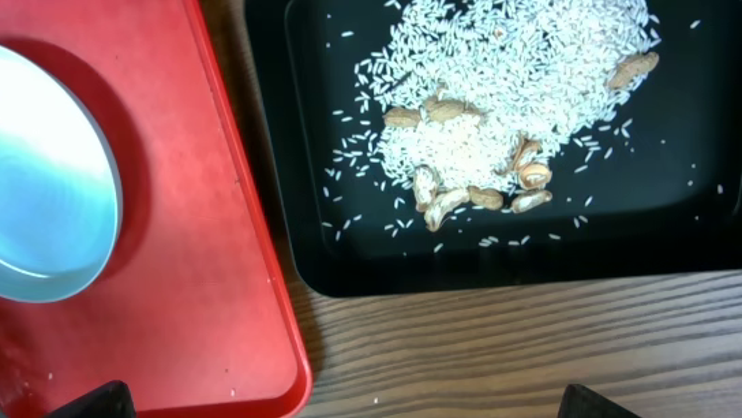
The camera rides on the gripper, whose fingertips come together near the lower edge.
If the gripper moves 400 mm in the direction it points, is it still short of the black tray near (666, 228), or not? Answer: no
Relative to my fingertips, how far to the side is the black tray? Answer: The TCP must translate sideways to align with the black tray, by 191 mm to the right.
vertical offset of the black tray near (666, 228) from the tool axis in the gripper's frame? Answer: The gripper's vertical error to the black tray near (666, 228), expressed in its own frame, is 30 mm down.
